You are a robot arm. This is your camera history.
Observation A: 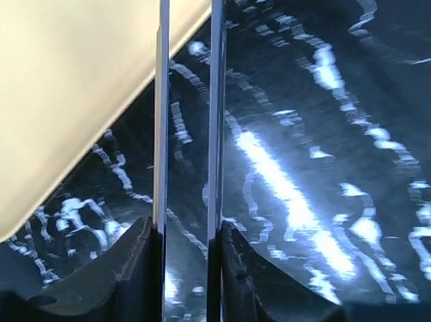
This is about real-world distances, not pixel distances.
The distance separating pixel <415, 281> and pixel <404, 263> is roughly 0.6 in.
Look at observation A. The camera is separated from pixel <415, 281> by 11.0 in.
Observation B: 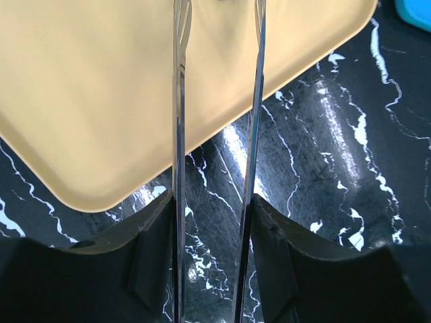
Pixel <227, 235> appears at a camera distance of 9.8 in.
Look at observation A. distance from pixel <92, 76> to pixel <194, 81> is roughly 2.5 in
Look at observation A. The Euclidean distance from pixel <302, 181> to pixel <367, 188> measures 1.7 in.
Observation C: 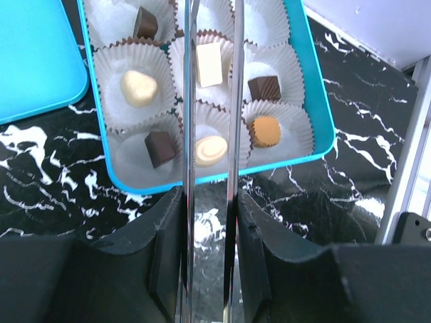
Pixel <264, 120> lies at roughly 10.2 in from the camera.
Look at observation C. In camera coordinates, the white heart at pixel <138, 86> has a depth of 9.3 in.
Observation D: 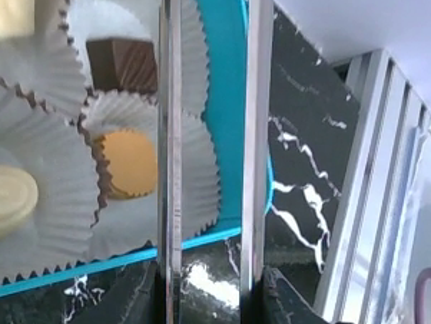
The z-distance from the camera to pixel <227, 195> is 9.9 in.
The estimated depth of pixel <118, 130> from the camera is 9.0 in.
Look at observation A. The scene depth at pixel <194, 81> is 10.2 in.
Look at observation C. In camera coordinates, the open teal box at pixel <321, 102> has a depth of 9.6 in.
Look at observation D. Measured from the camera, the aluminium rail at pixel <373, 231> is 15.7 in away.
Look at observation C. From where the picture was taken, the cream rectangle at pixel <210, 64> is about 9.8 in away.
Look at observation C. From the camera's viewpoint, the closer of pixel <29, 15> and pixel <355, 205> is pixel <29, 15>.
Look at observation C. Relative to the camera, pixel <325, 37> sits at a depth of 12.5 in.
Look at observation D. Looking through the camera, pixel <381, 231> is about 16.0 in away.
